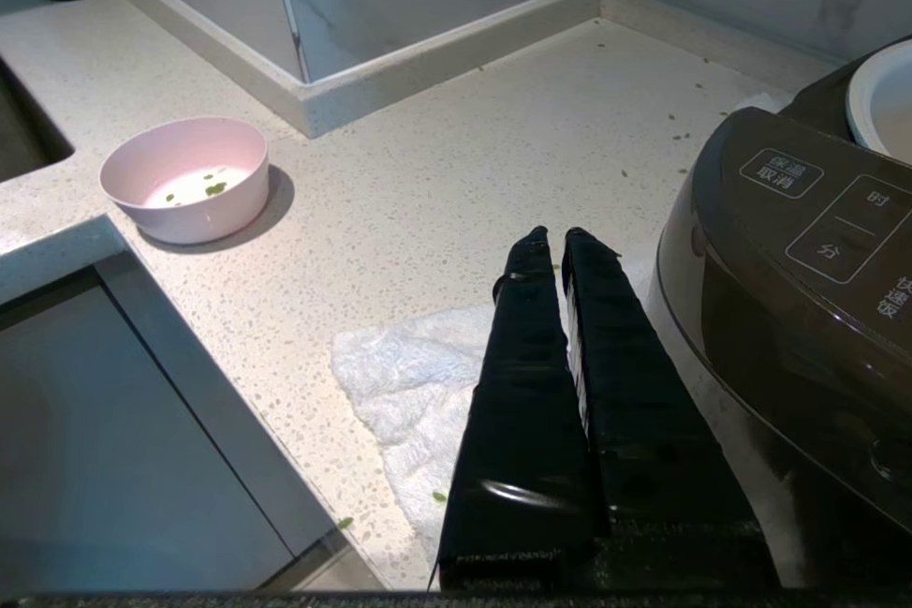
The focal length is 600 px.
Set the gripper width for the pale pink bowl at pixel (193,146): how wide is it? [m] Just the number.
0.117

